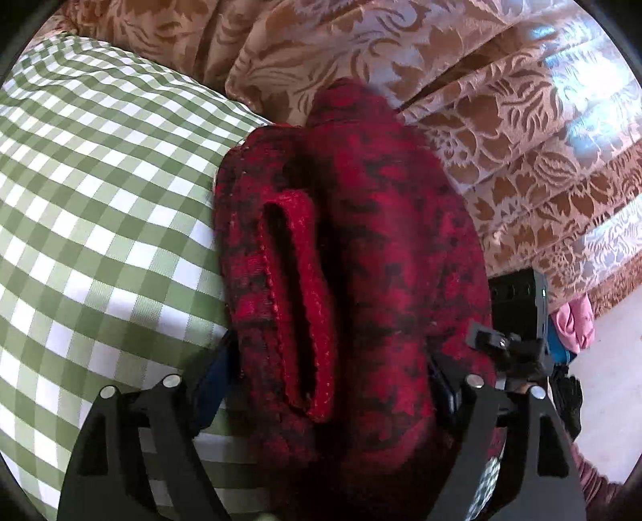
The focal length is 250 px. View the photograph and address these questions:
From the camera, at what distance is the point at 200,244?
13.3cm

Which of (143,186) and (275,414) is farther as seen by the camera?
(143,186)

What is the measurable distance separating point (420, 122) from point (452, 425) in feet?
1.24

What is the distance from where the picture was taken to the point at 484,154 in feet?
0.96

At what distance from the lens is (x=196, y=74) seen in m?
0.21

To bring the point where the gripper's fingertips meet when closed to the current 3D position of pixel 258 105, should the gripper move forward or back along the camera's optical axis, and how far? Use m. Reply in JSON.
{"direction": "forward", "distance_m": 0.138}

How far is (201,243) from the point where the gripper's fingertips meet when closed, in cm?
8.7

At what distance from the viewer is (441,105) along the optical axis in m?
0.23

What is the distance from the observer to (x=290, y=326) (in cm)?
8.8

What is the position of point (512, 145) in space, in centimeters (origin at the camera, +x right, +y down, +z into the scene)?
(29.8, -19.4, 26.0)

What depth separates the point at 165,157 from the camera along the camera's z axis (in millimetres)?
137

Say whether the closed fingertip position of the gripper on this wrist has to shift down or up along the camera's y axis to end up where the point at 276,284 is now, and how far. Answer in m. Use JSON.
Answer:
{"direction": "up", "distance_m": 0.029}

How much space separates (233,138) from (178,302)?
0.16m

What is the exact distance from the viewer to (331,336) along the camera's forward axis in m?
0.08

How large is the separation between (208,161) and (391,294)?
6.58 inches

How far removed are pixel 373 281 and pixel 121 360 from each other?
0.11 m

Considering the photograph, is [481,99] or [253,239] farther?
[481,99]

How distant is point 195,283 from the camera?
122 millimetres

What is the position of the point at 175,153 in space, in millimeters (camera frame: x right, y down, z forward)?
(-107, -86, 145)

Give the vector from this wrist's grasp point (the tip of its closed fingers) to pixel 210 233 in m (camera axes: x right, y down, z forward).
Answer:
(-0.068, -0.057, 0.010)

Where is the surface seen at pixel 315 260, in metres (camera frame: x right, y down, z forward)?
(-0.002, -0.003, 0.083)

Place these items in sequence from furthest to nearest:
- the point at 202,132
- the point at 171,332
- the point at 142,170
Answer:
the point at 202,132 > the point at 142,170 > the point at 171,332

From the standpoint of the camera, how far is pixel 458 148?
302 millimetres

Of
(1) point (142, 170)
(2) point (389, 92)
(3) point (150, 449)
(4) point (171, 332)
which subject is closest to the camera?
(3) point (150, 449)

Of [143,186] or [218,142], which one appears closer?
[143,186]

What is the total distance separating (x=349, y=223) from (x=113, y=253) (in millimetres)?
118
